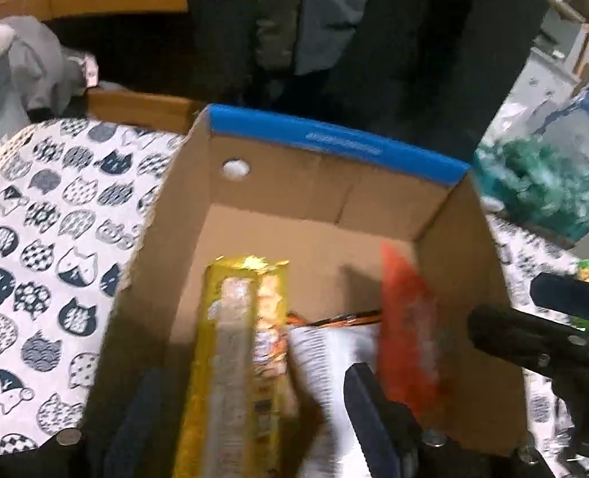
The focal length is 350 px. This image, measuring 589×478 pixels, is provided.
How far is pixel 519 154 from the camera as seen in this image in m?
0.466

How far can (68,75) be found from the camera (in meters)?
0.534

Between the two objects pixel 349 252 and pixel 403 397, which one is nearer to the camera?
pixel 403 397

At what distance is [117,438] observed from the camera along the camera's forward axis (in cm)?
6.8

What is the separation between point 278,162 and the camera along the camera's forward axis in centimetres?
29.1

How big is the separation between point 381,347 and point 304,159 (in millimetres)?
159

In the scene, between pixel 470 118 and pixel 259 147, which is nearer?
pixel 259 147

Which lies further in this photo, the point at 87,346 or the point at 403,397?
the point at 87,346

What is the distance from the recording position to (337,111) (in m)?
0.590

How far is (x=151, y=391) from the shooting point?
0.093 meters

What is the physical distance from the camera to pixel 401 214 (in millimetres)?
323

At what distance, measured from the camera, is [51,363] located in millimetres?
221

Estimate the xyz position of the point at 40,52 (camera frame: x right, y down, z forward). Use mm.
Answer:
(-450, -370, 454)

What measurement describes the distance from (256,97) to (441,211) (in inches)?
16.25

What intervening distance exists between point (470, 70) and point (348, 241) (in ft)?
1.011

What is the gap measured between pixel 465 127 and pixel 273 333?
394mm

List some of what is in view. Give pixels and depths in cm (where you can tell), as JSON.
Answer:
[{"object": "open cardboard box", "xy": [189, 212]}, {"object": "white-and-orange bag", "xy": [337, 394]}, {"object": "long yellow snack pack", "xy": [229, 405], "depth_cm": 14.0}, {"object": "cat-print cloth", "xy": [12, 280], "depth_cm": 24.5}, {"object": "orange pack", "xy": [411, 337], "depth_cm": 22.1}]

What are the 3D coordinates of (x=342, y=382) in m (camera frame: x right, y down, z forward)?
(0.031, 0.086, 0.199)
